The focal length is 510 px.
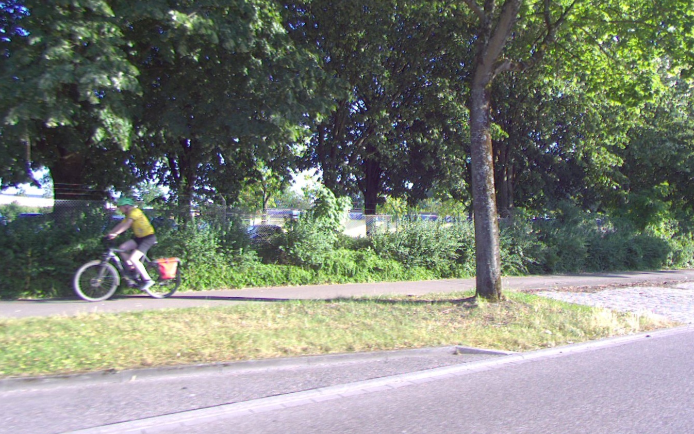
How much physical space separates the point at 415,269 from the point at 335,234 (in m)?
2.61

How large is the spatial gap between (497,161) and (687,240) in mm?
10272

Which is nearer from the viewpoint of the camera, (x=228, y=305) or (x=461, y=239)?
(x=228, y=305)

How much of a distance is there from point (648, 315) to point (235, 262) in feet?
28.6

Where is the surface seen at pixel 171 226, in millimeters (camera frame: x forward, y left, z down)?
(9914, 3442, 178)

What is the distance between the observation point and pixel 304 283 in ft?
40.6

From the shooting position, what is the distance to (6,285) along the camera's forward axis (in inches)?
382

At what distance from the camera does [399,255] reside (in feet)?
49.7

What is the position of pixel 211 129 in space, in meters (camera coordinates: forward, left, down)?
(10.23, 2.73, -1.68)

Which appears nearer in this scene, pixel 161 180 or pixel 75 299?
pixel 75 299

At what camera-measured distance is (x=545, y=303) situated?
10138 millimetres

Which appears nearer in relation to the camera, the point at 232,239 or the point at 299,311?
the point at 299,311

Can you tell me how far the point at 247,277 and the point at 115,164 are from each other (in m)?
4.53

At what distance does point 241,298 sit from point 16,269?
444 cm

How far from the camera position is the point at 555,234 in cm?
1861

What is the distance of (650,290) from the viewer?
43.6ft

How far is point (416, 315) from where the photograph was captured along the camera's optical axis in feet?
27.9

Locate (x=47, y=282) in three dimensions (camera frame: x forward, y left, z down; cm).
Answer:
(1002, 594, 125)

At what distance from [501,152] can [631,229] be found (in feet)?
22.4

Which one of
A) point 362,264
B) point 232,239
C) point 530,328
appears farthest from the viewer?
point 362,264

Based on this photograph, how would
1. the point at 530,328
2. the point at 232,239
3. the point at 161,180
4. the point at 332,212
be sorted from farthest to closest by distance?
1. the point at 161,180
2. the point at 332,212
3. the point at 232,239
4. the point at 530,328

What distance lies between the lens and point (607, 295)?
1222cm

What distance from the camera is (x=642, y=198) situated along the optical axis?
78.0 feet
